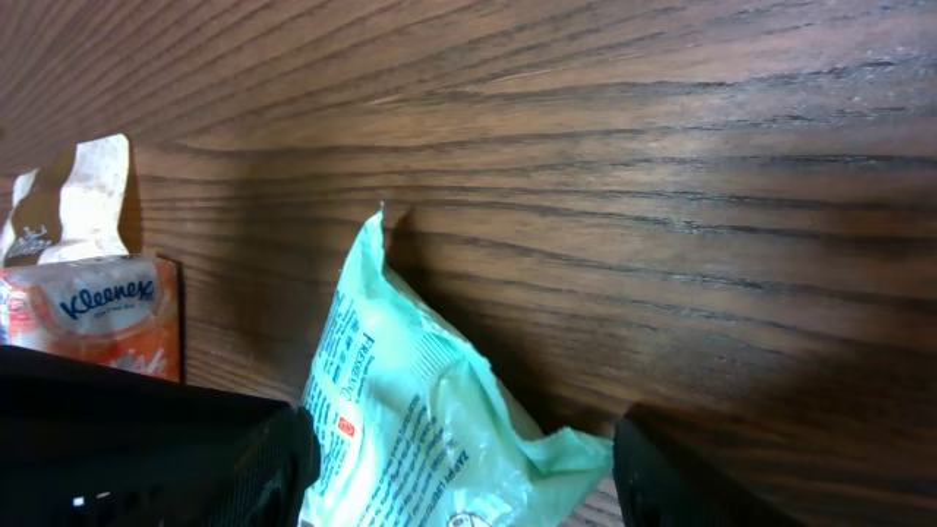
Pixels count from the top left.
For the orange packet at pixel <90, 309> and the green wipes pack at pixel <441, 458> to be equally far from the camera by moving only the orange packet at pixel <90, 309>, should the orange packet at pixel <90, 309> go away from the camera or toward the camera? Format: JSON
=> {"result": "toward the camera"}
Scanning upward from the bottom edge of the image, which of the orange packet at pixel <90, 309> or the green wipes pack at pixel <441, 458> do you hit first? Format: JSON
=> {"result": "the green wipes pack"}
If a cursor that belongs on the orange packet at pixel <90, 309> sat on the green wipes pack at pixel <441, 458> instead, which way would it be off, left or right? Format: JSON
=> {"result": "right"}
If a push sent the orange packet at pixel <90, 309> sliding away from the green wipes pack at pixel <441, 458>, which direction would it head from the camera's viewpoint, right or left? Format: JSON
=> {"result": "left"}
